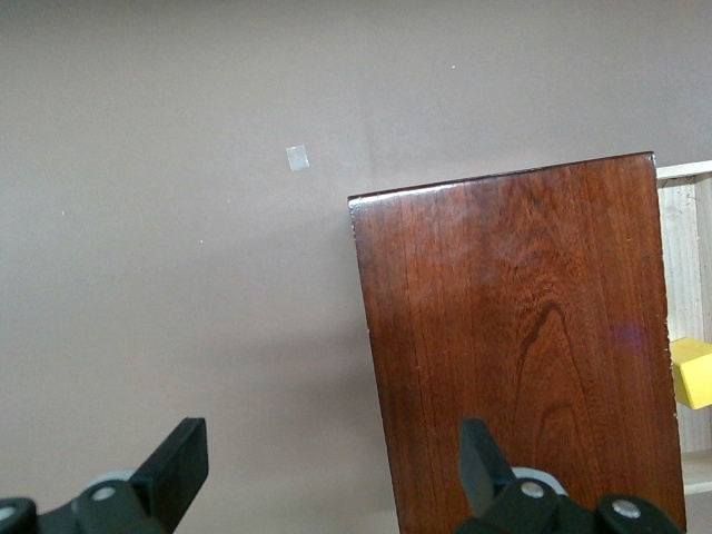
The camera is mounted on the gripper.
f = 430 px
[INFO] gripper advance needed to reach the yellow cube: 0.267m
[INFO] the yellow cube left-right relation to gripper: Right
